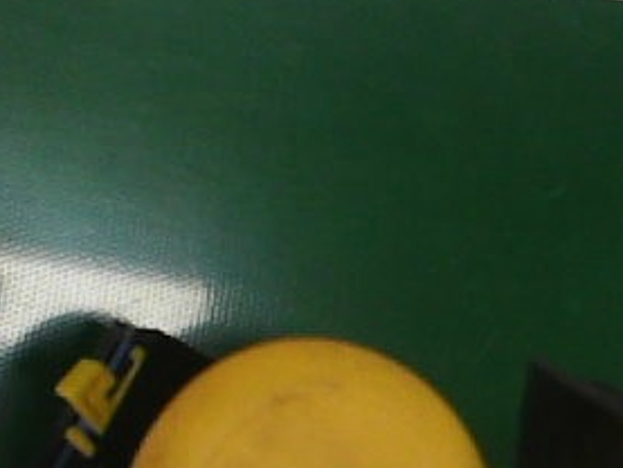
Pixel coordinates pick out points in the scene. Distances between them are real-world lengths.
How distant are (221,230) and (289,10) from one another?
0.040m

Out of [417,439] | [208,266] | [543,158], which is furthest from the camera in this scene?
[543,158]

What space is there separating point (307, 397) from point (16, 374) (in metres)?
0.066

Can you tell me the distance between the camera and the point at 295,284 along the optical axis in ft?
0.610

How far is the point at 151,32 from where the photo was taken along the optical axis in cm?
18.0

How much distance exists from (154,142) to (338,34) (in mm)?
38

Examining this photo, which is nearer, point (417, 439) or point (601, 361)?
point (417, 439)

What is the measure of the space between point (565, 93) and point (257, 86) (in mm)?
57

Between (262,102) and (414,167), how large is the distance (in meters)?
0.029

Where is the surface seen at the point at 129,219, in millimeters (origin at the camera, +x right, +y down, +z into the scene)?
(-29, -2, 177)

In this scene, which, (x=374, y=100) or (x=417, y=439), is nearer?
(x=417, y=439)

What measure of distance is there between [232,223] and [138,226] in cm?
1.6

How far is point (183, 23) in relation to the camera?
182mm

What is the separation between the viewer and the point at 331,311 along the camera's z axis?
0.188 m

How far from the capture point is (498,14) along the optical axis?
0.202 metres

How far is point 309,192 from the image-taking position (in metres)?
0.188

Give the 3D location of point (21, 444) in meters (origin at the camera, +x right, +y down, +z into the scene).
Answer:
(-0.045, 0.033, 0.168)

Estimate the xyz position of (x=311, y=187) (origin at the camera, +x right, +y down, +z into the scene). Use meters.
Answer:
(0.000, -0.008, 0.188)

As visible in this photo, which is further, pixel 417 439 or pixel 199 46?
pixel 199 46

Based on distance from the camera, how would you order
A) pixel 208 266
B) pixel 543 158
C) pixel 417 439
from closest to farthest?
pixel 417 439, pixel 208 266, pixel 543 158

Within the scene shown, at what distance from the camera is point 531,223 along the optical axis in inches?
7.93

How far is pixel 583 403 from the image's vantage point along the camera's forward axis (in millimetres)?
104

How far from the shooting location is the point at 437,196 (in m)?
0.196
